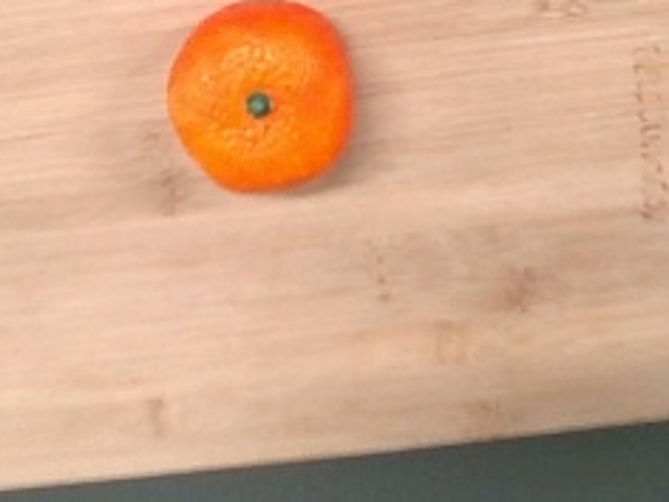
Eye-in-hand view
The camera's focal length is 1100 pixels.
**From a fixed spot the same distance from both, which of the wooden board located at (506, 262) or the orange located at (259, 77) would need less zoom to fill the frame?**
the wooden board

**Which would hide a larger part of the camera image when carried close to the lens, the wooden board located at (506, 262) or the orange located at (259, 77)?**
the wooden board

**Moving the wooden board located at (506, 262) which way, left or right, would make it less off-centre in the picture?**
left

